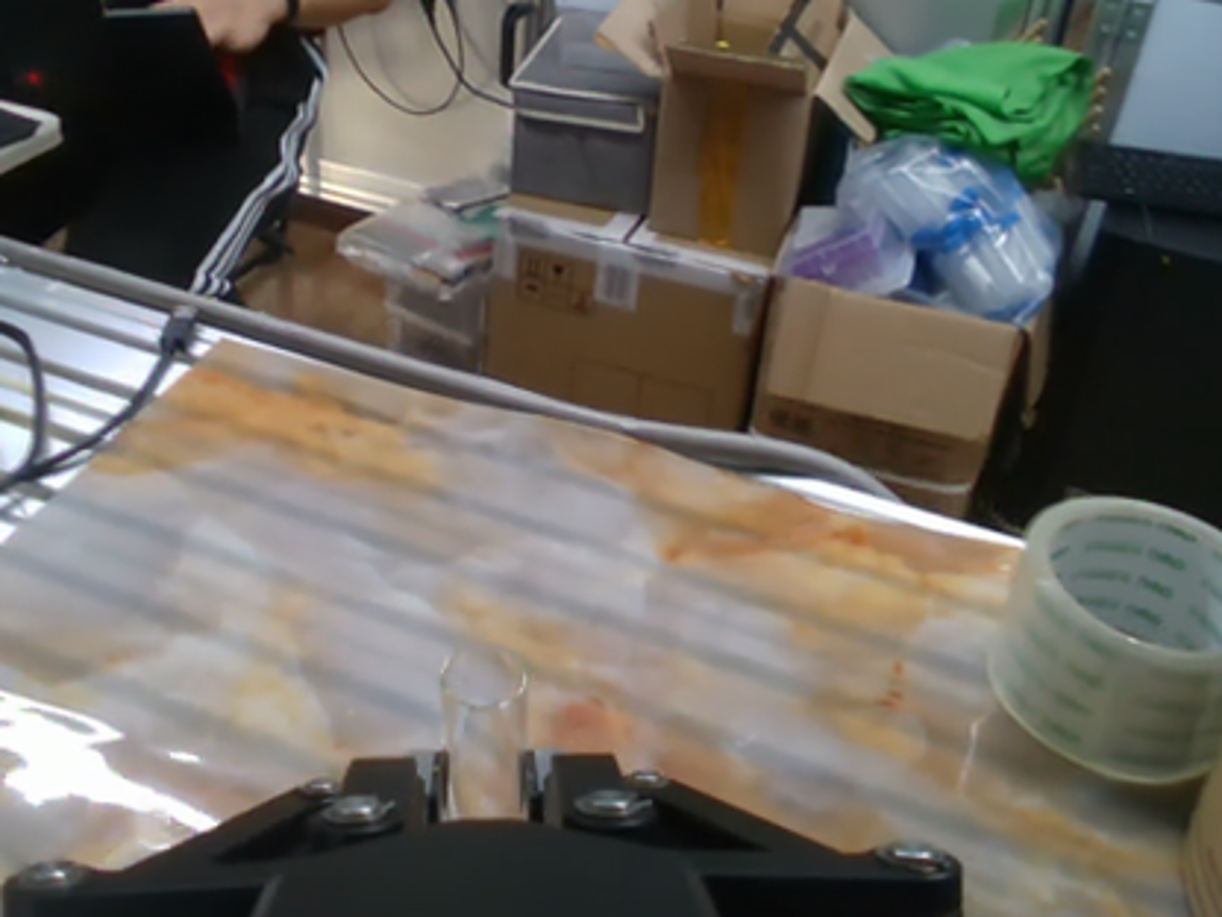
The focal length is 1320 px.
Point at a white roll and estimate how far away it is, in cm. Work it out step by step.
Location: (1141, 601)
Endpoints: (1072, 757), (1180, 516)
Size in pixels = √((1180 - 1072)² + (757 - 516)²) = 264 px
Actual size ≈ 10.7 cm
Distance = focal length · actual size / size in pixels = 1320 · 10.7 / 264 = 53.5 cm
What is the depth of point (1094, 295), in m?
1.630
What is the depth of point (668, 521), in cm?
60.5
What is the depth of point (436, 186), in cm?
223.7
